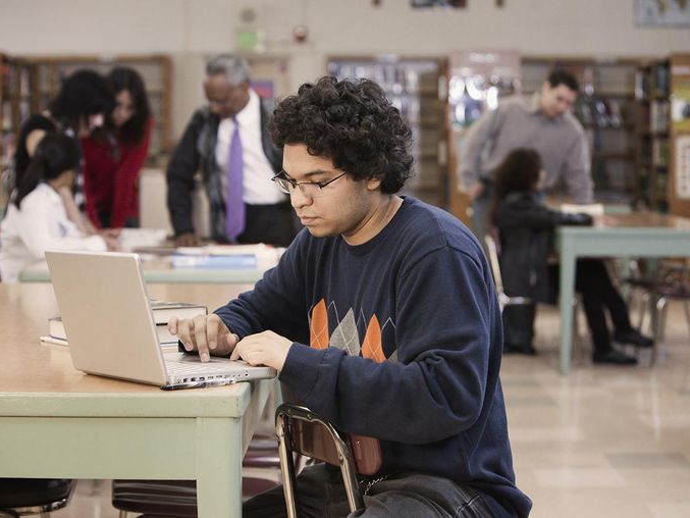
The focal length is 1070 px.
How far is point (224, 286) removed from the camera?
3.07 metres

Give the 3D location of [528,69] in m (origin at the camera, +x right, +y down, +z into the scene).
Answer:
(1.75, -1.81, 10.21)

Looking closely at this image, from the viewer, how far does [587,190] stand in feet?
21.8

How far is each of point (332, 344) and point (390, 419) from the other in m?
0.29

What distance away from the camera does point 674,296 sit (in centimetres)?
564

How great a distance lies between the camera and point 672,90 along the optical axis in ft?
31.0

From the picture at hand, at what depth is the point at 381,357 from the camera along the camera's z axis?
1.78 m

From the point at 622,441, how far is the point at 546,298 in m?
1.61

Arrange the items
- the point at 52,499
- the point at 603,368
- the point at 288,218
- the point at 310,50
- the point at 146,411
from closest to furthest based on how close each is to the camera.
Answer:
1. the point at 146,411
2. the point at 52,499
3. the point at 288,218
4. the point at 603,368
5. the point at 310,50

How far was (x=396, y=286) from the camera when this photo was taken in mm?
1764

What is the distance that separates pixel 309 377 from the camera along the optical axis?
168 centimetres

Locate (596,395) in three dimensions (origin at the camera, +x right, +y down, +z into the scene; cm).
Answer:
(121, 65, 512)

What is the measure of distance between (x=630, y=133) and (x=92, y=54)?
5190mm

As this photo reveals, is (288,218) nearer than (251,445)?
No

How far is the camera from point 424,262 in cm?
170

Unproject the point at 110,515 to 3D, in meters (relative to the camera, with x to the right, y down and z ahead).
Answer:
(-0.70, 0.77, 3.19)

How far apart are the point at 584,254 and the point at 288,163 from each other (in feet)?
12.7

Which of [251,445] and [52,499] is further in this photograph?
[251,445]

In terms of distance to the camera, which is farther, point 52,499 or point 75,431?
point 52,499

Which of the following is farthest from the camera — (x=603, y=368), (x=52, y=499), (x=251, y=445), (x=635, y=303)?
(x=635, y=303)

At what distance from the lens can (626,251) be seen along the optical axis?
5484mm

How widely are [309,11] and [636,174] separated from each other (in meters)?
3.47

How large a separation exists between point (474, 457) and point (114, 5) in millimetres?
9002
